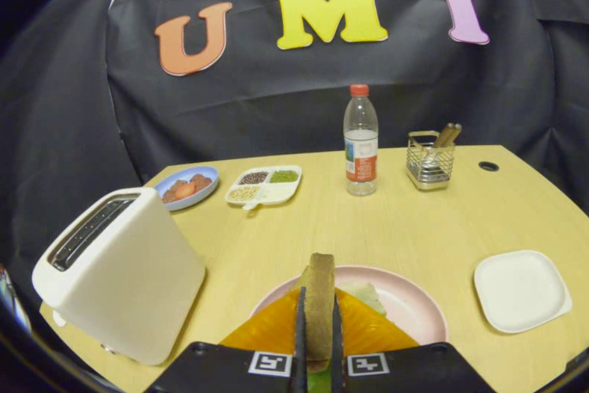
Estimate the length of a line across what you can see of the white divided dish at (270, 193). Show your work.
Actual span ≈ 17.1 cm
Edge pixels: (226, 192), (300, 180)
Apparent span = sqrt((300 - 226)^2 + (192 - 180)^2) = 75 px
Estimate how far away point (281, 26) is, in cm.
60.6
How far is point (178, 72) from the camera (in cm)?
65.1
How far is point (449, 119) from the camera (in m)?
0.749
